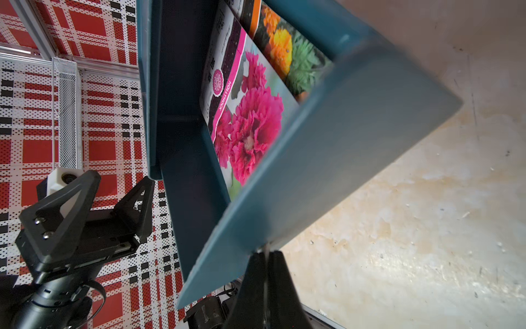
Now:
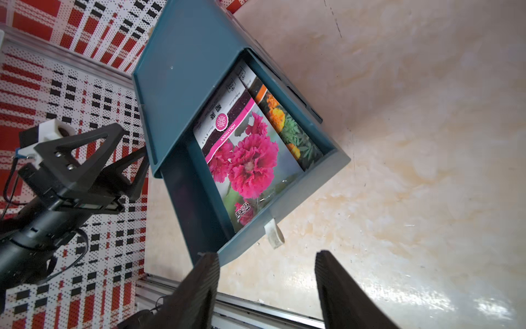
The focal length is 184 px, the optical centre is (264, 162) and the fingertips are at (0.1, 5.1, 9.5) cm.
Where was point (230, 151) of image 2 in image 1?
[229, 123]
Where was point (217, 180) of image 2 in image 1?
[222, 165]
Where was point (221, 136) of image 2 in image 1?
[219, 103]
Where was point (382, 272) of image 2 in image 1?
out of view
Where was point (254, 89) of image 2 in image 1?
[247, 12]
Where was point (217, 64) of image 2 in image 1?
out of view
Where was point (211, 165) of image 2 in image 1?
[216, 145]
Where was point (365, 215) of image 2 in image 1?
[509, 212]
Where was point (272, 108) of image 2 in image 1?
[273, 34]
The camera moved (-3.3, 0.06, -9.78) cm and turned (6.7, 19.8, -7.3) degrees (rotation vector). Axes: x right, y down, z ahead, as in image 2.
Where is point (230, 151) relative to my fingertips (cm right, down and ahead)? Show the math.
In image 1: (229, 123)
Lens distortion: small
Corrected for the turn = (229, 123) rotated by (-6.7, -19.8, 7.3) degrees = (162, 133)
Disparity in x = 162 − 230 = -68 px
Pixels from centre = 162 − 264 = -102 px
Depth = (focal length × move right − pixels from centre × move ahead) / disparity = (184 × (-3.3) − (-102) × (-9.78)) / (-68) = (-607.2 − 997.56) / (-68) = -1604.76 / (-68) = 23.6 cm
Right of the camera ≈ -4.2 cm
Down from the camera ≈ -1.3 cm
From the fingertips = (right, down, depth) − fingertips = (-4.2, -1.3, 23.6) − (0.1, 5.1, 9.5) = (-4.3, -6.4, 14.1) cm
Between the fingers? no
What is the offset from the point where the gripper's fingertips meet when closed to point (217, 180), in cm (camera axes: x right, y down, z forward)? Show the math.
In image 1: (222, 165)
Lens distortion: small
Corrected for the turn = (222, 165) rotated by (-6.7, -19.8, 7.3) degrees = (144, 178)
Disparity in x = 144 − 217 = -73 px
Pixels from centre = 144 − 264 = -120 px
Depth = (focal length × move right − pixels from centre × move ahead) / disparity = (184 × (-3.3) − (-120) × (-9.78)) / (-73) = (-607.2 − 1173.6) / (-73) = -1780.8 / (-73) = 24.4 cm
Right of the camera ≈ -6.1 cm
Down from the camera ≈ 2.3 cm
From the fingertips = (right, down, depth) − fingertips = (-6.1, 2.3, 24.4) − (0.1, 5.1, 9.5) = (-6.2, -2.8, 14.9) cm
Between the fingers? no
